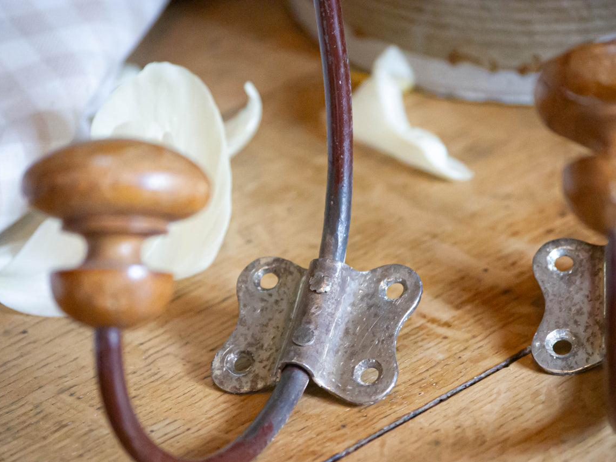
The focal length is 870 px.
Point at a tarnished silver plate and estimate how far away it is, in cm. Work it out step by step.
Pixel: (318, 327)
Opposite edges: (216, 354), (413, 310)
Apparent size = √((413 - 216)² + (354 - 310)²) = 202 px
True size ≈ 5.3 cm
Distance = focal length · true size / apparent size = 870 · 5.3 / 202 = 22.8 cm
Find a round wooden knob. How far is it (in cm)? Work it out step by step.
Pixel: (114, 222)
Opposite edges: (108, 326), (121, 139)
Apparent size = √((121 - 108)² + (326 - 139)²) = 187 px
True size ≈ 3.5 cm
Distance = focal length · true size / apparent size = 870 · 3.5 / 187 = 16.3 cm
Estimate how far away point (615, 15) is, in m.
0.310
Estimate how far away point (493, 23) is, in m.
0.322
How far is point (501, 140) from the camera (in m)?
0.323
